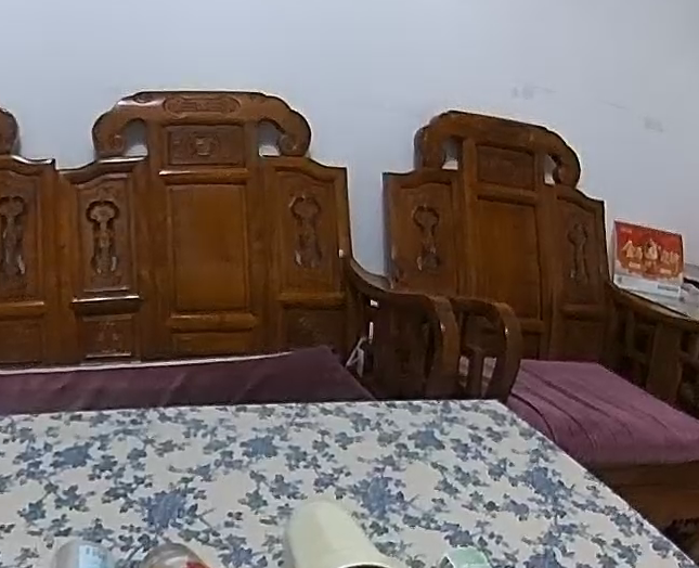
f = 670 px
Estimate how far the spot at 248,371 lies from the spot at 415,304 in the physical scene. Roughly is fine. Don't use digits. forty-two centimetres
depth from camera for the spot at 224,241
Roughly is fine. Don't use digits. one hundred fifty-eight centimetres
In the actual world, the spot at 509,465 is how far from the spot at 323,291? Roughly is fine. Don't use digits. eighty-nine centimetres
